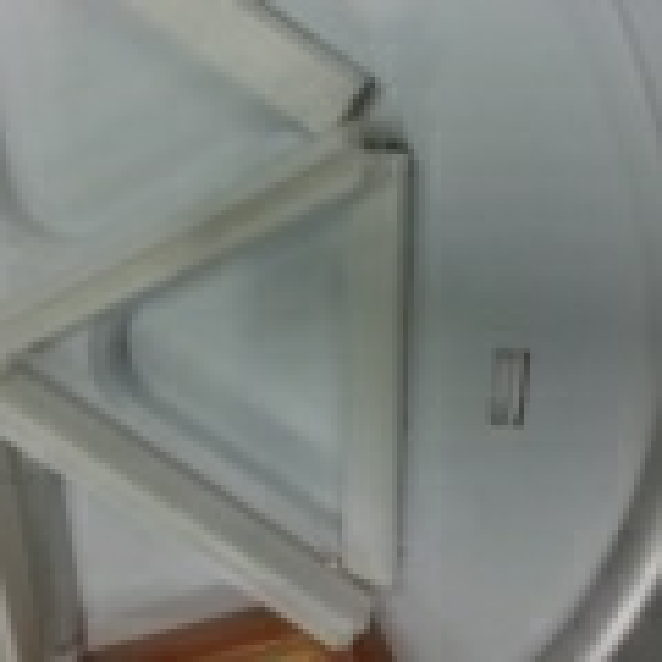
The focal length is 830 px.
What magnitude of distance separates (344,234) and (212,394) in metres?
0.048

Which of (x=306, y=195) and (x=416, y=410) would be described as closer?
(x=306, y=195)

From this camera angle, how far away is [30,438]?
15.7 centimetres

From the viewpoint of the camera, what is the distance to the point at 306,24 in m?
0.132

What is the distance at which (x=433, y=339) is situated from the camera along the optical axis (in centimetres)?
14.9

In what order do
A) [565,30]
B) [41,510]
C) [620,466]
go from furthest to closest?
[41,510] > [620,466] > [565,30]

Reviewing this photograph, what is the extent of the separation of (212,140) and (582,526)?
9.7 cm

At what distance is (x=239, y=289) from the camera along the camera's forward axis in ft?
0.509

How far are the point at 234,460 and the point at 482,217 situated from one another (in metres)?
0.070

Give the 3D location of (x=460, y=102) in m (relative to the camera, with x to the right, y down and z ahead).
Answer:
(0.016, -0.040, 0.130)

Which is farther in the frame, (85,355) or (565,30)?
(85,355)

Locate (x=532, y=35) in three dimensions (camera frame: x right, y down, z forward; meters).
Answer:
(0.025, -0.047, 0.123)

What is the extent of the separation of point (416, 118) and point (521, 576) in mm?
90

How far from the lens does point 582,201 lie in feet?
0.432

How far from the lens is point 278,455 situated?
0.551ft

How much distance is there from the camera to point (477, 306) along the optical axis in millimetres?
144

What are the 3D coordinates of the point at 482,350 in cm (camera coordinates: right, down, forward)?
(2.2, -0.1, 14.7)

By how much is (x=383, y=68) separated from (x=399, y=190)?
0.019 m

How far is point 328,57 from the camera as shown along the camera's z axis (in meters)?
0.128

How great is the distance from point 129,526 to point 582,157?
124mm

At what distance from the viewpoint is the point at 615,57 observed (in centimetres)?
11.9

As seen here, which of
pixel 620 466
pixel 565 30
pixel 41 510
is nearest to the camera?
pixel 565 30

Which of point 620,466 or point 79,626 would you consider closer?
point 620,466
